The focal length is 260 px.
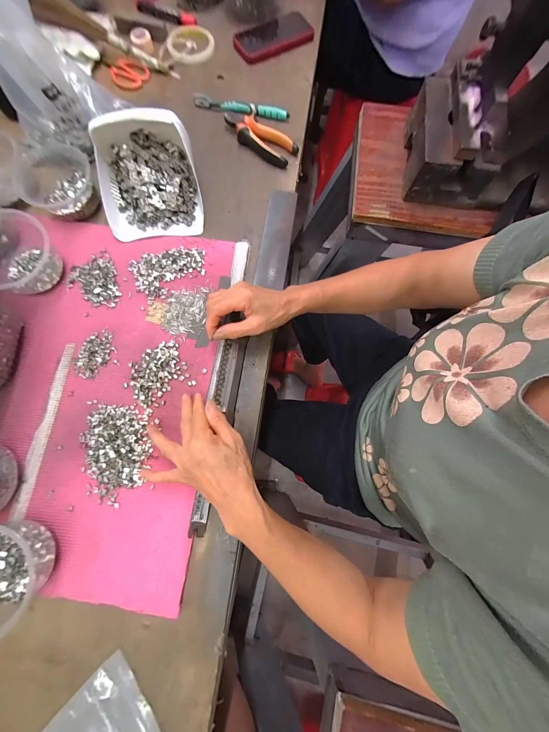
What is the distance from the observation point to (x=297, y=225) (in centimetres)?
127.2

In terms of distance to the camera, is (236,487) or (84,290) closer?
(236,487)

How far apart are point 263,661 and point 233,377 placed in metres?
0.855

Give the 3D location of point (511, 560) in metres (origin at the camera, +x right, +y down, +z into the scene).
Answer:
(0.158, 0.129, 0.171)

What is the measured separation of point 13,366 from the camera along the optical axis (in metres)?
0.369

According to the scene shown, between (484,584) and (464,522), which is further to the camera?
(464,522)

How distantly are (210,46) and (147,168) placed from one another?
0.380 meters

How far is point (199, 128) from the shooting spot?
0.483m

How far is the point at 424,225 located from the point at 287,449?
0.528 meters

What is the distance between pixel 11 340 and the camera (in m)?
0.361

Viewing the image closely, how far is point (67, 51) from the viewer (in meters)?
0.506

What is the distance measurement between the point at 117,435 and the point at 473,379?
0.427 m

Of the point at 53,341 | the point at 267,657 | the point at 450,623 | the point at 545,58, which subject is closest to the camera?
the point at 450,623

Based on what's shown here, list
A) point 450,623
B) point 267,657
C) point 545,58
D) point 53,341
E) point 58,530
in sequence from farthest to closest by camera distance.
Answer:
point 267,657
point 545,58
point 53,341
point 58,530
point 450,623

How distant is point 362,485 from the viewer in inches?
17.50

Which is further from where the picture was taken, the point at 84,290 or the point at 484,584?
the point at 84,290

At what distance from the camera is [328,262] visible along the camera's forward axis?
638 millimetres

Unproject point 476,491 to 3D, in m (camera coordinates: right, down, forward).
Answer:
(0.163, 0.101, 0.207)

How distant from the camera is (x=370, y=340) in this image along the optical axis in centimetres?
54.6

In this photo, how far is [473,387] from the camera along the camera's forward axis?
0.246 m

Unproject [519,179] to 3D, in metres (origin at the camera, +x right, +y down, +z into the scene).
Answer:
(0.448, -0.342, 0.469)

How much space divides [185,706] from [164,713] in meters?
0.023

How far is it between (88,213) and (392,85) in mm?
1196
